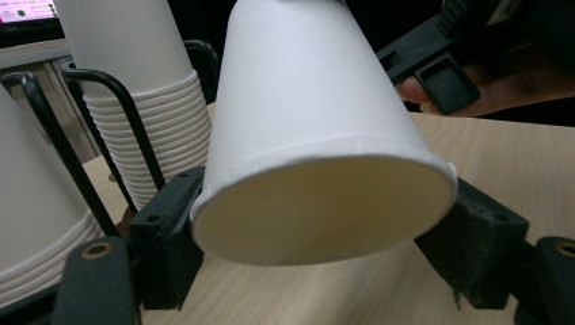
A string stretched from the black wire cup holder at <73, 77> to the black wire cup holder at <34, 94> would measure 3.2 centimeters.
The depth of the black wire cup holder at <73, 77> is 15.9 centimeters.
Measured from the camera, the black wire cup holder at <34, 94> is 13.1 centimeters away.
